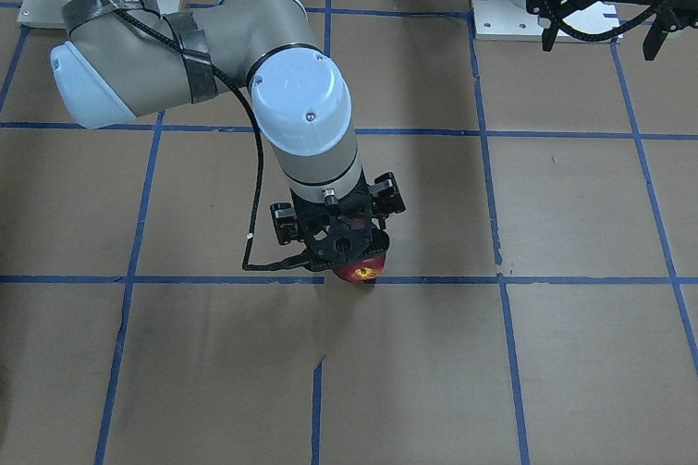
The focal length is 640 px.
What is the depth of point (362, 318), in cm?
82.9
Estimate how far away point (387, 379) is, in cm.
79.4
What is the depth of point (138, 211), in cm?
89.5
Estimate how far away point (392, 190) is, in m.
0.701
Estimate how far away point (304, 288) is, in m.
0.842
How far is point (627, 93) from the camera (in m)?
1.037
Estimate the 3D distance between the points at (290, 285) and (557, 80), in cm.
54.2
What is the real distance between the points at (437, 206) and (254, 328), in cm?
30.1
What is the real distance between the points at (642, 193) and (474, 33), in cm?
37.4
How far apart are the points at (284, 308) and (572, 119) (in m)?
0.527
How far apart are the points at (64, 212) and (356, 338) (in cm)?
43.7
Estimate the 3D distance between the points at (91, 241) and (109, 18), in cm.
42.9
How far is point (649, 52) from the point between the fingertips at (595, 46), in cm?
4.6
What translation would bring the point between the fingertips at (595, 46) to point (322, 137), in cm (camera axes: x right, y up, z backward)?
-24.4, -8.8, 6.8
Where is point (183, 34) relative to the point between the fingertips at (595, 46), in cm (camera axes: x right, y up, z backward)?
-36.3, 0.1, 4.3
